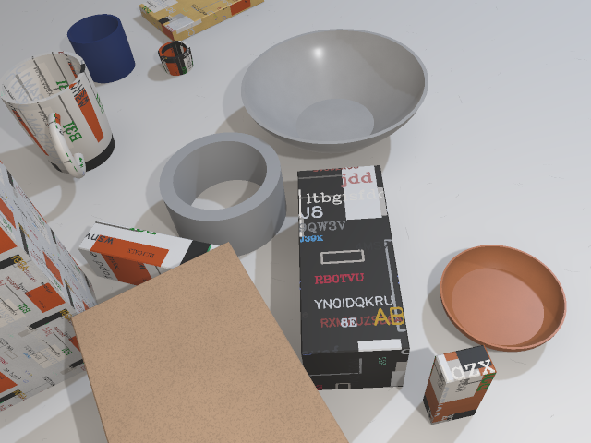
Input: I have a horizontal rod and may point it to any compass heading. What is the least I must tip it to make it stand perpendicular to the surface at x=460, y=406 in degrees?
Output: 0
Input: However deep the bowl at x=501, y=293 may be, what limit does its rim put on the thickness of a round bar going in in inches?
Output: 3.1
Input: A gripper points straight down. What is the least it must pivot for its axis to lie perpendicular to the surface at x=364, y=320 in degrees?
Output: 0
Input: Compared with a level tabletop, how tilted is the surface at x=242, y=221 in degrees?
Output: 90
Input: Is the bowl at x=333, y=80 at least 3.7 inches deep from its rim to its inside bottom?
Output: no
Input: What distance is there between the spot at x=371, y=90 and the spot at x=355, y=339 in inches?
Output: 11.4
